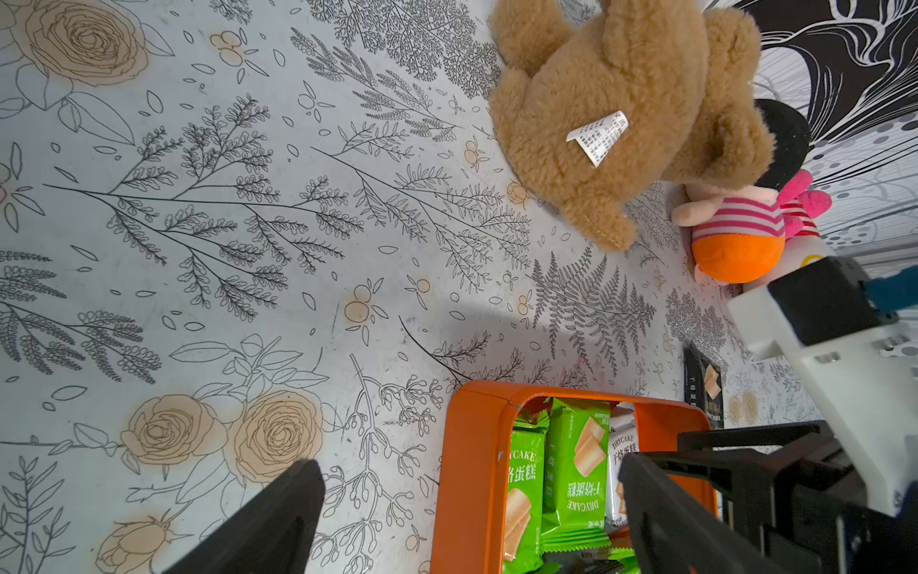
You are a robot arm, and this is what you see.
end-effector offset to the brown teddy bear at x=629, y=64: Right by 9 cm, up by 11 cm, forward by 14 cm
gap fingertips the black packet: 32 cm
